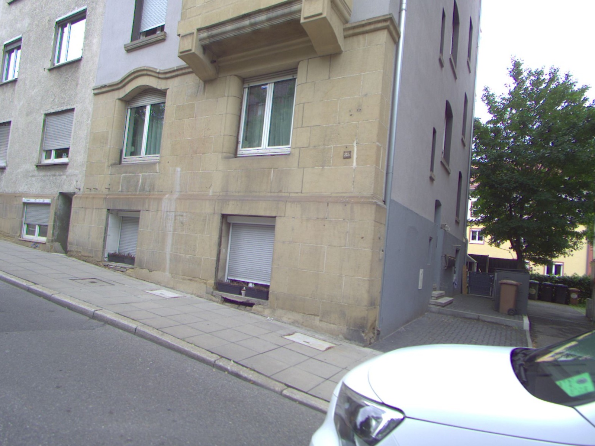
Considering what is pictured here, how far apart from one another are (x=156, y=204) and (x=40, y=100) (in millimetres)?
7435

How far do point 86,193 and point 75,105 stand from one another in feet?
9.41

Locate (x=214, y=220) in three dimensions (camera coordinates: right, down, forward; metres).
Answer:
(-1.78, -0.05, 7.91)

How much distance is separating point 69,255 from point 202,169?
546 cm

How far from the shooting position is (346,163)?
6.56 m

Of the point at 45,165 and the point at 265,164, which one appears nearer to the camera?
the point at 265,164

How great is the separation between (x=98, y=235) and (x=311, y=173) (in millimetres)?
6595

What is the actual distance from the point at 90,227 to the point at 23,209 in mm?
4081

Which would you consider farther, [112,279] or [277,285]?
[112,279]

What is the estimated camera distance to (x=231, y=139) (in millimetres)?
8156

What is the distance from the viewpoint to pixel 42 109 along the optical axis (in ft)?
41.2

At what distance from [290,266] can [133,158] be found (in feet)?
19.8

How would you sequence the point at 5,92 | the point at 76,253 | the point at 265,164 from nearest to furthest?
the point at 265,164 → the point at 76,253 → the point at 5,92

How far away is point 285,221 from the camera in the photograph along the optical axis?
700 cm

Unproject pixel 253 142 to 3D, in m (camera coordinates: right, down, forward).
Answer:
(-1.02, -1.81, 8.58)

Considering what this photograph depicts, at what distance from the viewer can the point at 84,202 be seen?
34.5ft

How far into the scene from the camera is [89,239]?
10233 mm

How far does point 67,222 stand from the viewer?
1166 cm

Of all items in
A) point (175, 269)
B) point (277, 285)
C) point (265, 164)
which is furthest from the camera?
point (175, 269)

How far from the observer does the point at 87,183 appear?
35.1 feet

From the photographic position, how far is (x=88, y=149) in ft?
35.6

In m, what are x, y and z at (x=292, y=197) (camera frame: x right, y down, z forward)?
(-0.09, -0.47, 7.03)

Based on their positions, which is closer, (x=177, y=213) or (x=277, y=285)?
(x=277, y=285)
